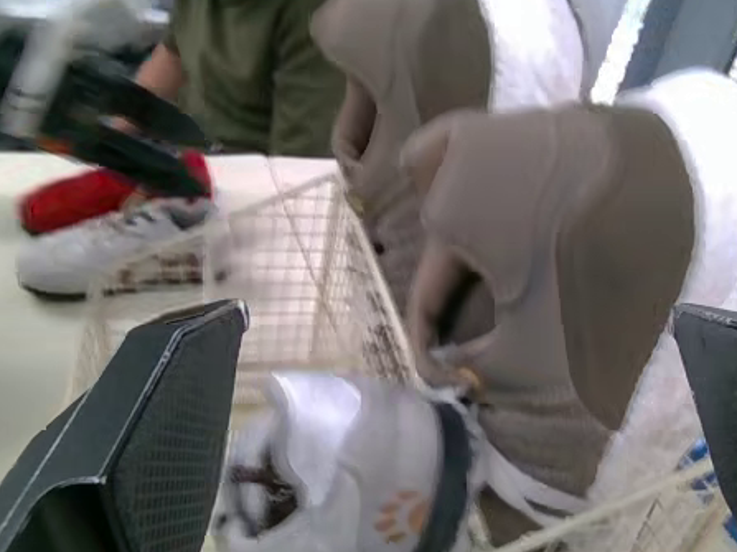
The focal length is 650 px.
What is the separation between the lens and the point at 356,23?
29.3 centimetres

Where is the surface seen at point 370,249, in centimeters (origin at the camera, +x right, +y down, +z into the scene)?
(0.1, -1.3, 31.8)

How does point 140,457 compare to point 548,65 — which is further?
point 548,65

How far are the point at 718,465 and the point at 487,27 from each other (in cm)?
23.4

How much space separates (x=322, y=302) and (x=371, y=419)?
0.233 metres

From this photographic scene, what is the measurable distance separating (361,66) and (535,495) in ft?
0.634

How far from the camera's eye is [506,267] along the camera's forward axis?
7.31 inches

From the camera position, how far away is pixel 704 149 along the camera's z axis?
180 millimetres

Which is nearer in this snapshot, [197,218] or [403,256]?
[403,256]

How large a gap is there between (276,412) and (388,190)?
0.136 meters

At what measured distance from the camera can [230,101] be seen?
0.940 m

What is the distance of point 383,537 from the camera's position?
199 mm

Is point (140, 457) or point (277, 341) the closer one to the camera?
point (140, 457)

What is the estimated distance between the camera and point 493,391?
21.1cm

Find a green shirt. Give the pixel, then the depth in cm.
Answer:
[244, 18], 92.2 cm

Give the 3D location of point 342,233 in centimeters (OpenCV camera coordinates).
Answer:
(-1.5, -2.4, 36.7)

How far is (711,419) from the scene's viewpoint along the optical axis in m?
0.087

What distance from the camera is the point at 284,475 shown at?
0.644ft
